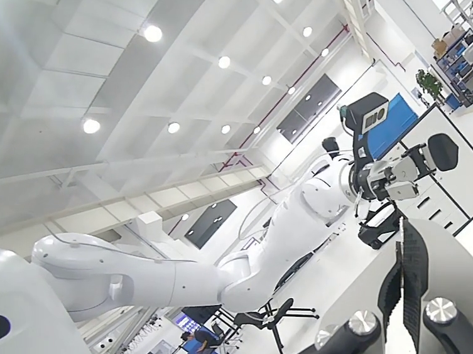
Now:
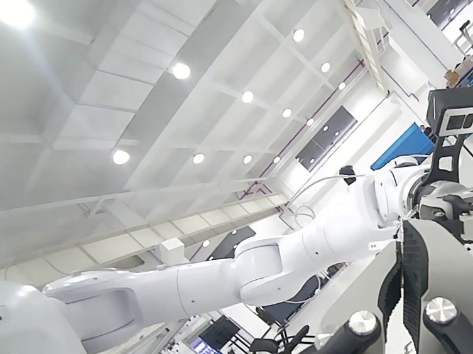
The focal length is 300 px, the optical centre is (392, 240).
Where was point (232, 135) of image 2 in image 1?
[209, 103]
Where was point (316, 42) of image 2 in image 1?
[298, 5]
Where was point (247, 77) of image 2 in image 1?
[224, 41]
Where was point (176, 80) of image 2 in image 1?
[147, 43]
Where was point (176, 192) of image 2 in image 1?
[152, 163]
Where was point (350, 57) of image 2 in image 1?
[334, 21]
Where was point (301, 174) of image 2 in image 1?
[283, 146]
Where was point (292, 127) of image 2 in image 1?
[272, 95]
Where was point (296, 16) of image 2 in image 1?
out of view
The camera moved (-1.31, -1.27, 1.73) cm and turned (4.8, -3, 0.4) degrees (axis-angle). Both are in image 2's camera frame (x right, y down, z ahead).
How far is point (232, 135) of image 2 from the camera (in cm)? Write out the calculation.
Same point in image 1: (209, 103)
Lens distortion: too large to triangulate
Depth by eye: about 541.9 cm
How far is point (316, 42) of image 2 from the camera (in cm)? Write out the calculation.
Same point in image 1: (298, 5)
Lens distortion: too large to triangulate
Depth by eye: about 528.5 cm
